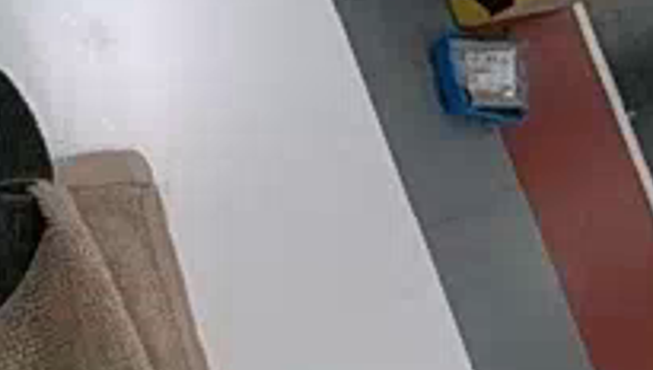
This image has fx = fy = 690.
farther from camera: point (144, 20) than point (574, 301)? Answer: No.
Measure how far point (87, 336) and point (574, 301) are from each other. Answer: 2.083 m.
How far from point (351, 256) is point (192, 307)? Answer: 0.096 m.
